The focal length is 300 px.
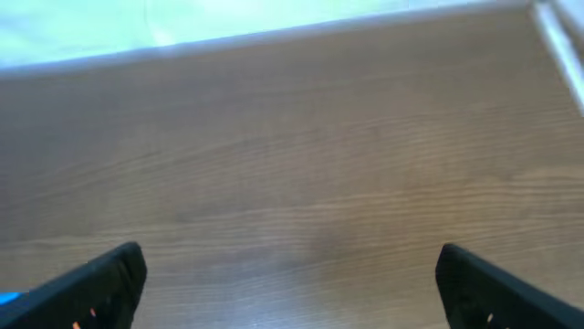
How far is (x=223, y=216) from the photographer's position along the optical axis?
1.384 feet

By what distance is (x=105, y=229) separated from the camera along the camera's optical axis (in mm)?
423

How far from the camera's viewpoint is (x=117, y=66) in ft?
1.974

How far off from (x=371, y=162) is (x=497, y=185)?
0.175 m

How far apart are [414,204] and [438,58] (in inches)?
11.97

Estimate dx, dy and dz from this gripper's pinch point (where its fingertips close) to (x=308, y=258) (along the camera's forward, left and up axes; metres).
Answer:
(0.285, -0.023, -0.086)

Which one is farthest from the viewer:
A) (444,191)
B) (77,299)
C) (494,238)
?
(444,191)

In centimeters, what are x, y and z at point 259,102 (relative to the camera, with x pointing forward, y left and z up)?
(52.5, 5.5, 11.4)

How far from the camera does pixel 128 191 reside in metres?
0.453

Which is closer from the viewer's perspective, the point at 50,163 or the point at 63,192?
the point at 63,192

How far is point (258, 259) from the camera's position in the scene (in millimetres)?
384

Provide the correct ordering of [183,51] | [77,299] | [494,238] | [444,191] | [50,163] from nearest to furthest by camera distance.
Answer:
1. [77,299]
2. [494,238]
3. [444,191]
4. [50,163]
5. [183,51]

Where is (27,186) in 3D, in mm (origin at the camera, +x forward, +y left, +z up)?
(469, 416, -30)

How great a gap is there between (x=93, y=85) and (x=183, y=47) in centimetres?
18.9

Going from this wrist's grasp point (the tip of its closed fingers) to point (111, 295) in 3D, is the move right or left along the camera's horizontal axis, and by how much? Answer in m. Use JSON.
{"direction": "left", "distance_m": 0.051}

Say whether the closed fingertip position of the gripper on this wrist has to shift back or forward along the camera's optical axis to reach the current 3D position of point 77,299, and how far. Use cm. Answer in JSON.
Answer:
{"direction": "back", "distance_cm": 2.8}

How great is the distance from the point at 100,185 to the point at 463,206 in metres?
0.533

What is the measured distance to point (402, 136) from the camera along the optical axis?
0.469m

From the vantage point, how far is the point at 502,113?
0.478m

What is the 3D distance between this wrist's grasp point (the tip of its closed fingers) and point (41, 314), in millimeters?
65

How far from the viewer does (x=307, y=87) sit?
1.758 feet

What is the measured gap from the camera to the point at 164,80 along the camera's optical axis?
569 mm

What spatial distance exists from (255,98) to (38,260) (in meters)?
0.397

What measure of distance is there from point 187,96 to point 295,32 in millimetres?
257

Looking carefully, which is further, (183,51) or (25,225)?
(183,51)

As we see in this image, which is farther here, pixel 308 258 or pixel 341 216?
pixel 341 216

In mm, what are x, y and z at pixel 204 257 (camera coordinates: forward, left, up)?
(390, 112, -117)
